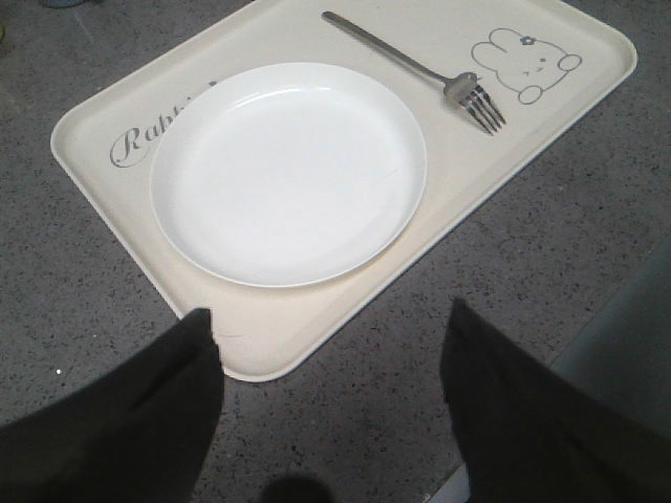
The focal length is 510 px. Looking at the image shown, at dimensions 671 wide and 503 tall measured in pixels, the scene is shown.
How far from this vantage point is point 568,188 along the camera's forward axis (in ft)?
1.10

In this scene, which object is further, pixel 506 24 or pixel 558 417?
pixel 506 24

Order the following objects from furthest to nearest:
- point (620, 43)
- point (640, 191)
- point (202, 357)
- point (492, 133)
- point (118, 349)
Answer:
1. point (620, 43)
2. point (492, 133)
3. point (640, 191)
4. point (118, 349)
5. point (202, 357)

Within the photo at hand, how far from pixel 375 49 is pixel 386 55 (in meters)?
0.01

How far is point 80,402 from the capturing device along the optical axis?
2.90 inches

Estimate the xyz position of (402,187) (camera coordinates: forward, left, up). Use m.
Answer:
(0.343, -0.044, 0.028)

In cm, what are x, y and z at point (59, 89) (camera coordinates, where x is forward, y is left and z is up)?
(42.2, 22.5, 11.3)

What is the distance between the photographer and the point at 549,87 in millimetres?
381

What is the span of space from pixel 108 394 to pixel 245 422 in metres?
0.22

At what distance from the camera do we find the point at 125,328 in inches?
12.26

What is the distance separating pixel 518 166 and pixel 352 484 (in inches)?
8.80

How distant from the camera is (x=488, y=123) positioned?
1.203 ft

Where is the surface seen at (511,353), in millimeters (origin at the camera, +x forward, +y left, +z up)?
(91, -31, -22)

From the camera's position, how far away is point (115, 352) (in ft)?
1.00

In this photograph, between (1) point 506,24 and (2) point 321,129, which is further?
(1) point 506,24

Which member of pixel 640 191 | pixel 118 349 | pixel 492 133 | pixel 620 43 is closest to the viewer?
pixel 118 349

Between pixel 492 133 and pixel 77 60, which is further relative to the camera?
pixel 77 60

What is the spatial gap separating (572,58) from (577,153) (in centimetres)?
9.2

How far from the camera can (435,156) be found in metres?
0.36

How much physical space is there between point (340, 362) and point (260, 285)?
6.4 centimetres

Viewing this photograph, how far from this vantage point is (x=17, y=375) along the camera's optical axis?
0.30 meters

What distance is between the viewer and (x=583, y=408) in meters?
0.07

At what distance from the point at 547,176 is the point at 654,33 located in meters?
0.17
